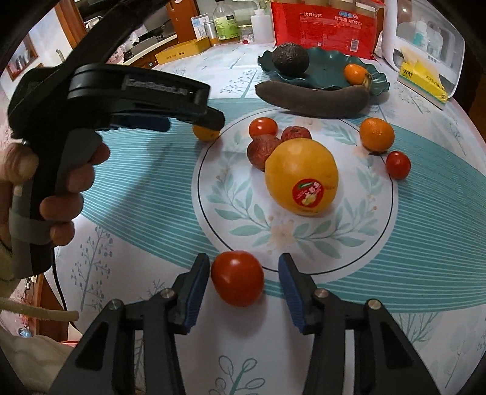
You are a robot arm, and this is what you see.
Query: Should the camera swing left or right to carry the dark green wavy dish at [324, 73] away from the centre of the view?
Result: left
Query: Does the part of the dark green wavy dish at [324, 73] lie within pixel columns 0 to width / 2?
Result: no
